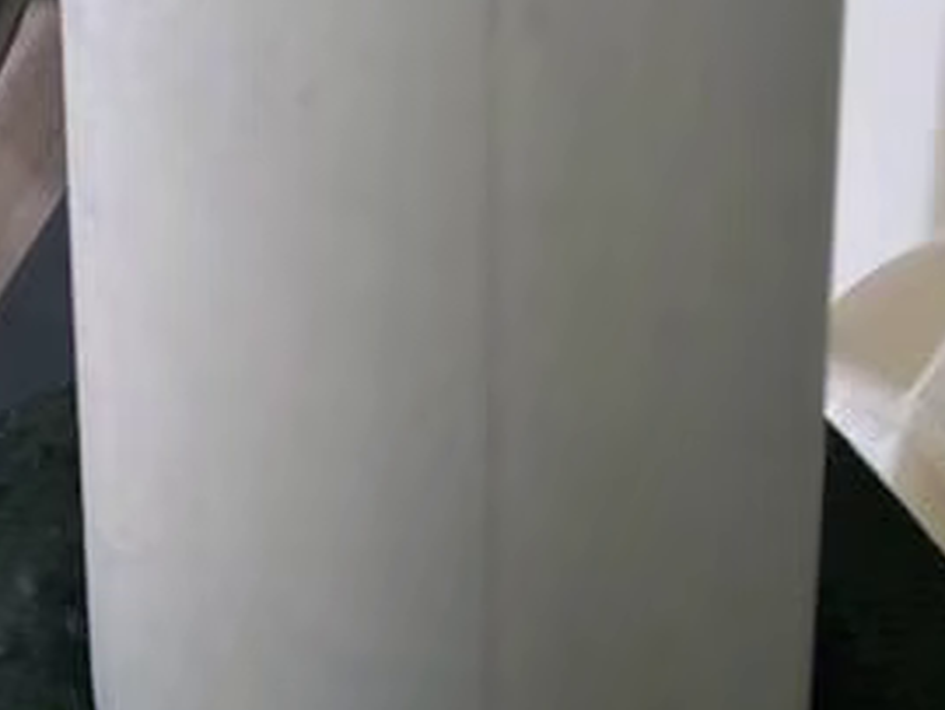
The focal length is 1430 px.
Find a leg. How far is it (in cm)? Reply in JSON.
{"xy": [442, 334], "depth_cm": 5.5}
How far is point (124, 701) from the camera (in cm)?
6.0
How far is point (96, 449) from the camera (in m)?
0.062
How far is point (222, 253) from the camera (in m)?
0.057
